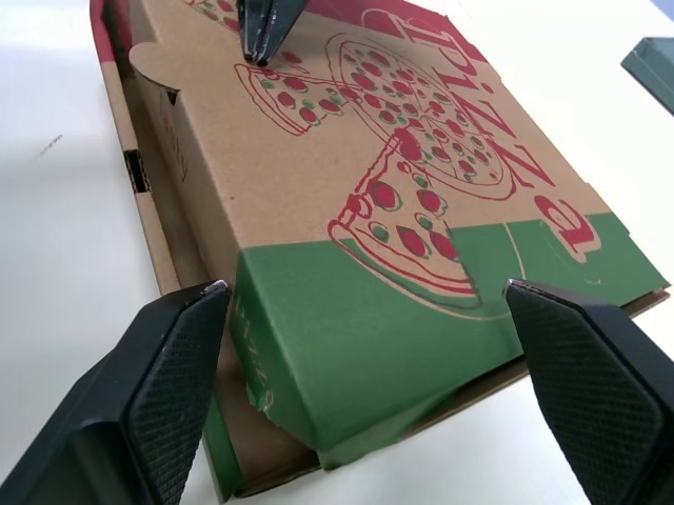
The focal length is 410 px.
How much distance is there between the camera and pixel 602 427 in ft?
0.22

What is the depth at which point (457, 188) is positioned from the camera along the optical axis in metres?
0.15

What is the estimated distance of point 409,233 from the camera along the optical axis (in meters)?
0.12

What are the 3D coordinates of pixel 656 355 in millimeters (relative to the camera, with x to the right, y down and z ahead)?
(51, 16, 65)

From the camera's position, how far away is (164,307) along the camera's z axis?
7.6cm

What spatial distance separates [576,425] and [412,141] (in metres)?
0.11

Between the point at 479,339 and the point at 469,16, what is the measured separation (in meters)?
0.36

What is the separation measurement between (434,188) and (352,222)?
0.147 feet

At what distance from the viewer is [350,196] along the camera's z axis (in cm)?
11.8

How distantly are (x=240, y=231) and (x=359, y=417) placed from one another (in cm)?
4.7

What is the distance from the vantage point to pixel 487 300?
0.12 meters

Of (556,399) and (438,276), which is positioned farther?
(438,276)

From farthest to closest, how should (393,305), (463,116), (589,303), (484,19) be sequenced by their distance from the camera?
(484,19) → (463,116) → (393,305) → (589,303)

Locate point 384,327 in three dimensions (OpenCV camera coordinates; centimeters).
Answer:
(1.1, 1.7, 9.6)

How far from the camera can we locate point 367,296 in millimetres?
99

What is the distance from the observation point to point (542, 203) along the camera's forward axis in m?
0.18

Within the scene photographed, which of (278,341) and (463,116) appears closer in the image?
(278,341)

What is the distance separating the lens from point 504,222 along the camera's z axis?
152 millimetres

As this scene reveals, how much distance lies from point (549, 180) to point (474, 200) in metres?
0.07

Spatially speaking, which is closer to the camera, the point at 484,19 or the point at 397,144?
the point at 397,144

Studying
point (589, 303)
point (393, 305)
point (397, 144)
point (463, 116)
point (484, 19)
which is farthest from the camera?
point (484, 19)

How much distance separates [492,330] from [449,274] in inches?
0.76

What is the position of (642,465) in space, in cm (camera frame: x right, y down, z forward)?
(4.5, 3.1, 5.9)
